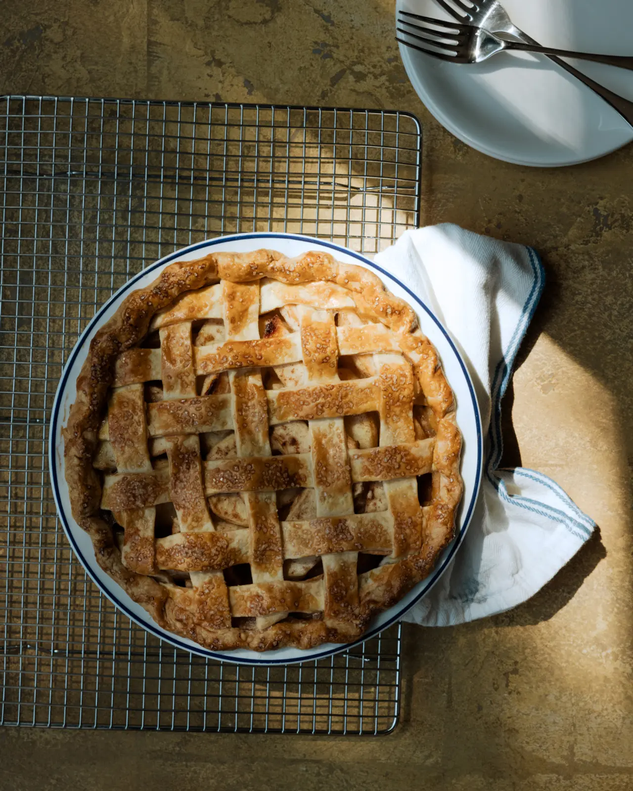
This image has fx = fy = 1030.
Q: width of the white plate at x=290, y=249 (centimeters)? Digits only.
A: 27.0
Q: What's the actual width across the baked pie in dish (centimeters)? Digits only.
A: 24.7
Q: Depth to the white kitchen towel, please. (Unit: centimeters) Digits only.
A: 68.9
